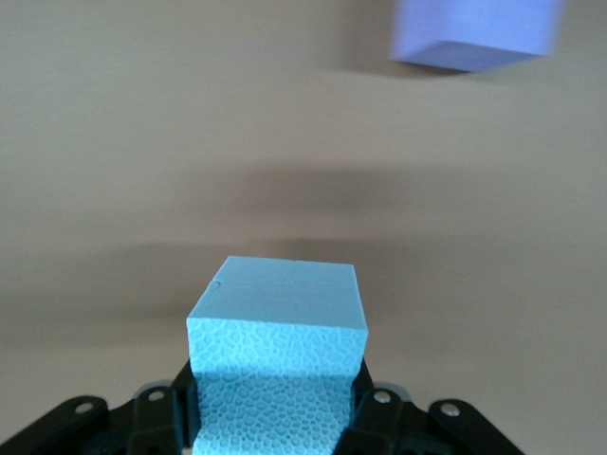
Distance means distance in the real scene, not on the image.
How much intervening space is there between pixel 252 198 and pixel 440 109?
0.143m

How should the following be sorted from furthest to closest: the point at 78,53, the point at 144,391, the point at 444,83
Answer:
the point at 444,83 > the point at 78,53 > the point at 144,391

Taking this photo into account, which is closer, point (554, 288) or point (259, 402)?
point (259, 402)

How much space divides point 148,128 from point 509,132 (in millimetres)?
249

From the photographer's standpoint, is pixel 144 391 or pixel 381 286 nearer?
pixel 144 391

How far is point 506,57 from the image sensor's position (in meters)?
0.204

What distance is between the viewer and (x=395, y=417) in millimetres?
104

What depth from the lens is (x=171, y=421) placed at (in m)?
0.102

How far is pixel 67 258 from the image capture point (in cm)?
23.4

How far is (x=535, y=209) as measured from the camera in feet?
0.940

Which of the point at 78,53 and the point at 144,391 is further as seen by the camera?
the point at 78,53

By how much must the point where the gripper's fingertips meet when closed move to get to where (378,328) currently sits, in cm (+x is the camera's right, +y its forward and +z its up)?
(6.8, 12.5, -1.9)

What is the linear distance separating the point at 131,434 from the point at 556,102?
1.057 ft

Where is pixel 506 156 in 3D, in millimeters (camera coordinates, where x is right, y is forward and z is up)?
(149, 271, 54)

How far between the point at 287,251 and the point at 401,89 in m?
0.134

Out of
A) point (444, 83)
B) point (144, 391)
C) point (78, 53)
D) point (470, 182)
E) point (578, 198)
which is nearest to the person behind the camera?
point (144, 391)

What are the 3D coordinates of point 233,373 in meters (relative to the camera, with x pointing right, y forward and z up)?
(-0.025, 0.127, -0.050)

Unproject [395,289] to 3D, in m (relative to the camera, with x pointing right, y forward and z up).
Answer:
(0.069, 0.283, -0.047)

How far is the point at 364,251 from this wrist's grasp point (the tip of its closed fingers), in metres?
0.127

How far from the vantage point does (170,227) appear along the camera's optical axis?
24.1 centimetres

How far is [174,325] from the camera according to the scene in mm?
258

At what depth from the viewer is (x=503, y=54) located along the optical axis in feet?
0.652

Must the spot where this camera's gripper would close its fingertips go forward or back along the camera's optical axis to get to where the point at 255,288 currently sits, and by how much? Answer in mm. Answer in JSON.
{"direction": "back", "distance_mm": 22}

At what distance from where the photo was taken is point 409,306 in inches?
11.36

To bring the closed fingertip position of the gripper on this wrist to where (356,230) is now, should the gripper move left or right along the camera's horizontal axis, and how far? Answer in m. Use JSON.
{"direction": "right", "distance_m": 0.047}

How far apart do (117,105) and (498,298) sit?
31.3 centimetres

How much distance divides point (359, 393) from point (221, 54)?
20.1 centimetres
